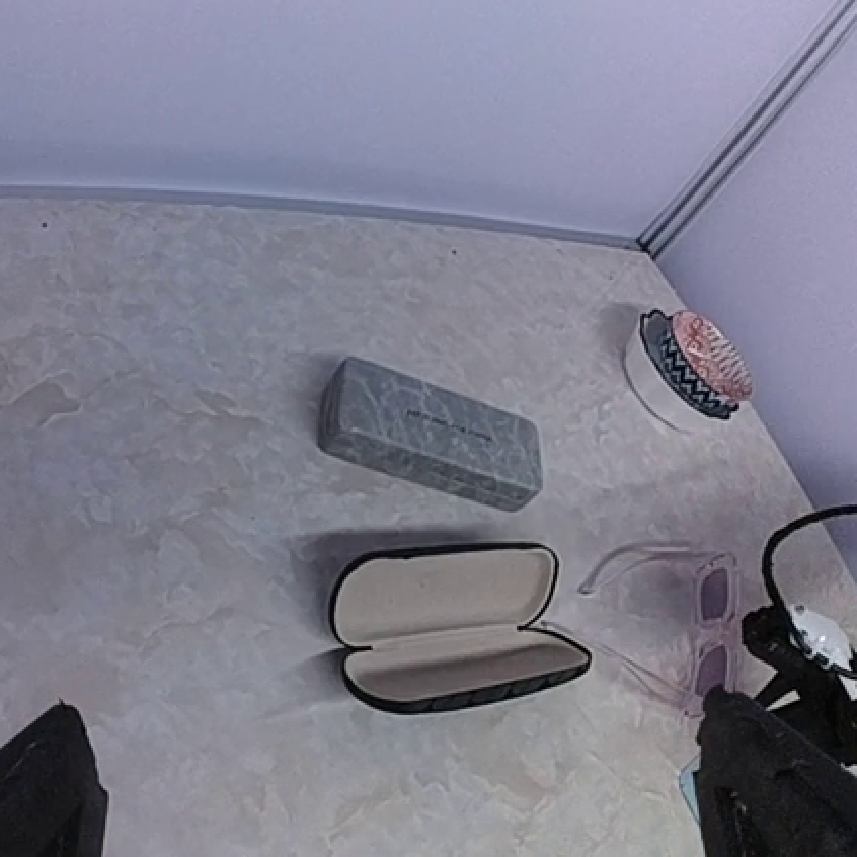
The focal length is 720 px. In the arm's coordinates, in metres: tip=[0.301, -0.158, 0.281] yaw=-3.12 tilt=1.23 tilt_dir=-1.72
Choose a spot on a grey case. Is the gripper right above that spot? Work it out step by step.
Grey case: at (390, 422)
Going straight down, the gripper lands at: (143, 854)
Offset right in the picture: about 0.113 m
Offset up in the picture: about 0.279 m
Picture right, in the arm's axes = (cos(yaw), sin(yaw)) = (cos(-3.12), sin(-3.12)) = (-1.000, -0.022)
Picture up, in the arm's axes = (-sin(yaw), cos(yaw)) = (0.022, -1.000)
Move = offset right * picture right + offset up * picture up = 0.113 * (-1.000, -0.022) + 0.279 * (0.022, -1.000) = (-0.107, -0.281) m
Target = tip + move = (0.301, -0.158) + (-0.107, -0.281) = (0.194, -0.439) m
Distance to move = sqrt((-0.107)^2 + (-0.281)^2) = 0.301 m
Lined up (within 0.02 m)? 0.301 >= 0.02, so no
